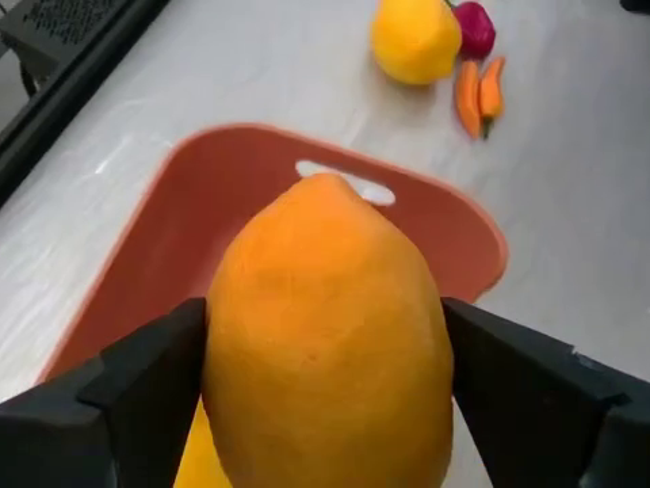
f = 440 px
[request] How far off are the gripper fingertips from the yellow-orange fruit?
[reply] 3.1 centimeters
